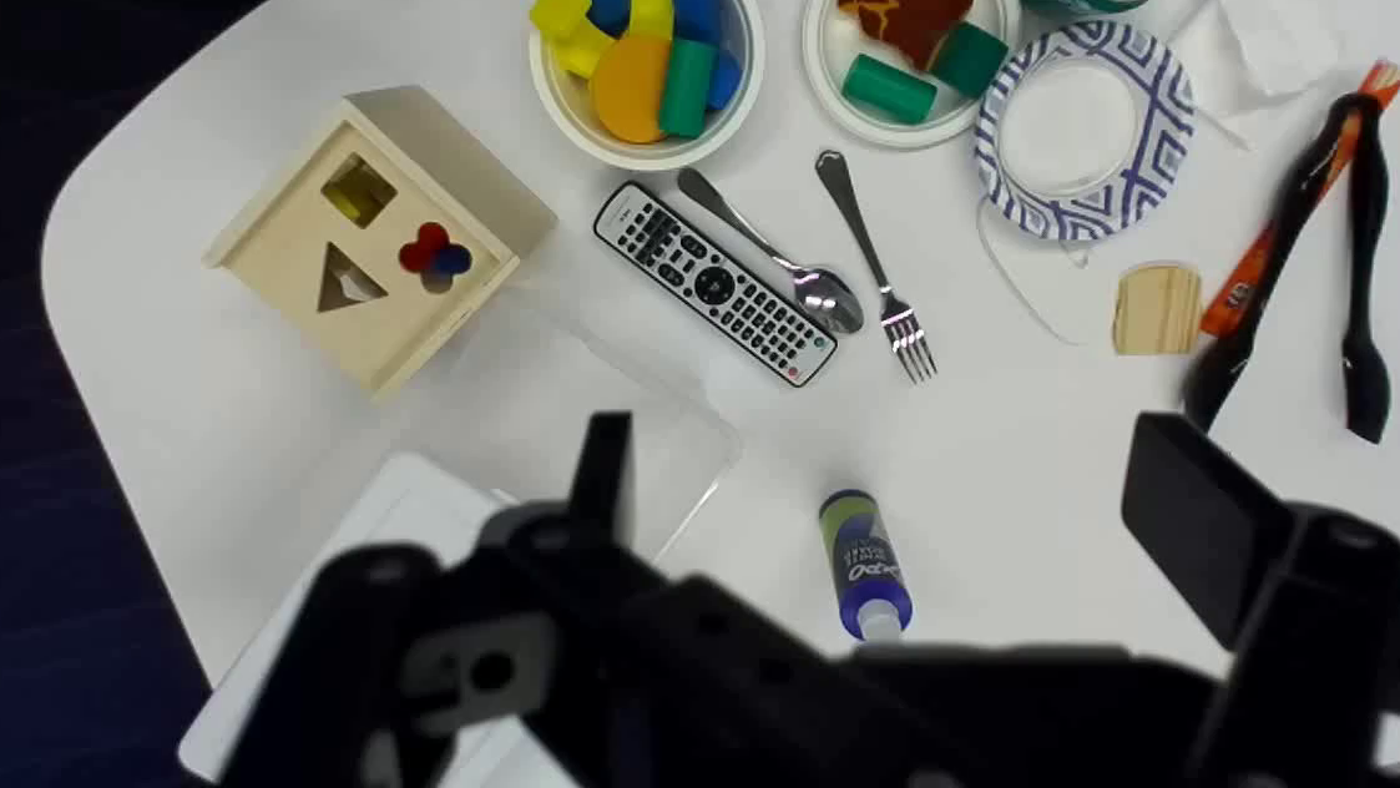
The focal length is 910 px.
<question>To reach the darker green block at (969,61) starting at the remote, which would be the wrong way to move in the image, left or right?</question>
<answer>left</answer>
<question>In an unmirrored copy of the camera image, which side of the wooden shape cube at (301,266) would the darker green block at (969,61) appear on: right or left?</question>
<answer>right</answer>
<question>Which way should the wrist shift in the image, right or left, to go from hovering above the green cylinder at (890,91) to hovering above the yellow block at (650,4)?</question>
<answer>left</answer>
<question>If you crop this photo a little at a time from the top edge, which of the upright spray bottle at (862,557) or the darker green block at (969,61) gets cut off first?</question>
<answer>the darker green block</answer>
